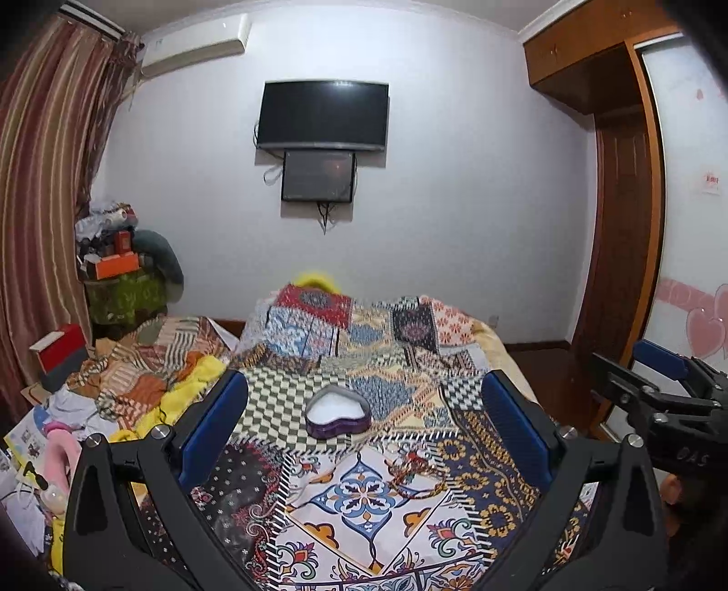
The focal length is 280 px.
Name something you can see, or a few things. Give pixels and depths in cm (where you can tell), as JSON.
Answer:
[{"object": "heart box", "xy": [338, 413], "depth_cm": 41.0}, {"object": "bed", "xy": [469, 491], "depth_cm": 23.3}, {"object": "bracelet", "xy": [412, 473]}]

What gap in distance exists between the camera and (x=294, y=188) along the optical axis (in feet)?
4.652

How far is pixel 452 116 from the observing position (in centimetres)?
142.3

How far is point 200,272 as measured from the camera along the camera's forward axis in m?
1.562

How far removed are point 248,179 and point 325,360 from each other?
50.52 inches

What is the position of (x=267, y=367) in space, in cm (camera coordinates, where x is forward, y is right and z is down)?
(51.8, -19.2, 14.7)

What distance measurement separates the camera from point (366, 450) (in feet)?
1.060

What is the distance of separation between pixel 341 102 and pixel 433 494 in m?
1.683

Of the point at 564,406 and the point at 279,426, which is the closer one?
the point at 279,426

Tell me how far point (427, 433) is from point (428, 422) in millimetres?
27

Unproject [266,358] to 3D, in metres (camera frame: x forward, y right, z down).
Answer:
(0.590, -0.219, 0.146)

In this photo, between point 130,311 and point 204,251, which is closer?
point 130,311

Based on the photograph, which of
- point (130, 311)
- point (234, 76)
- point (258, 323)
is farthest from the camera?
point (234, 76)

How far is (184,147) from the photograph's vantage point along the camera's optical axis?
4.355 feet

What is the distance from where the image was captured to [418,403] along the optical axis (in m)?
0.432

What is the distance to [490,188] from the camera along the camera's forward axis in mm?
1571

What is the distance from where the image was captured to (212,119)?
4.273 feet

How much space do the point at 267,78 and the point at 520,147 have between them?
169.8 centimetres
